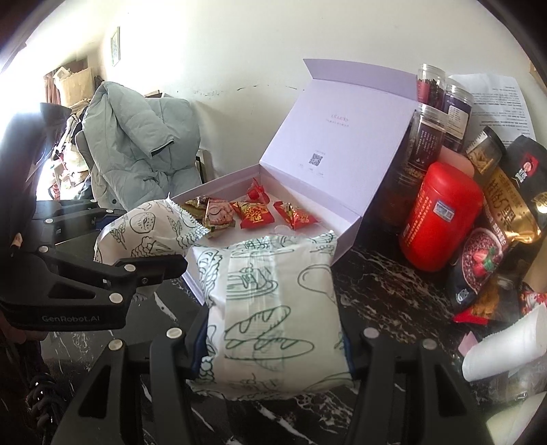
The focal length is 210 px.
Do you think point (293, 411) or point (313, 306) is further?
point (293, 411)

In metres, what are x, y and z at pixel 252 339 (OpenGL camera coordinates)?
(-0.007, -0.039, -0.075)

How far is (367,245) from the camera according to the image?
0.314 m

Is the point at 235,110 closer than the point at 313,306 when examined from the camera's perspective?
No

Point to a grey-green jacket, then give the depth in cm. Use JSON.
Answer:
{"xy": [136, 144], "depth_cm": 59.6}

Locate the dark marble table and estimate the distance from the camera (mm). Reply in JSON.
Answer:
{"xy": [392, 294], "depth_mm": 247}

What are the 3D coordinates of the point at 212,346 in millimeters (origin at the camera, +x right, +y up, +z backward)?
(-24, -45, -75)

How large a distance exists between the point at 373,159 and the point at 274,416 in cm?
34.2

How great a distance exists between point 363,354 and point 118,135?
87.1cm

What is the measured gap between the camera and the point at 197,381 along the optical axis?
6.7cm

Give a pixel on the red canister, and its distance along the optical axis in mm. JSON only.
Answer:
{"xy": [441, 219], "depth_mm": 211}

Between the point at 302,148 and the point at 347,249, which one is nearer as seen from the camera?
the point at 347,249

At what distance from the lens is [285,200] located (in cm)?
38.3

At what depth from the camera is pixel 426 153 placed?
234mm

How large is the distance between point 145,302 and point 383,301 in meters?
0.316

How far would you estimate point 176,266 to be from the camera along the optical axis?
13.6cm

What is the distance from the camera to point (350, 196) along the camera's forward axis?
0.284 metres

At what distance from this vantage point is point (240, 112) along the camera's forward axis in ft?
2.044

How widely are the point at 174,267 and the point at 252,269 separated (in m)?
0.071

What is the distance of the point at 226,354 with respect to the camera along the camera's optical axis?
2.79 inches
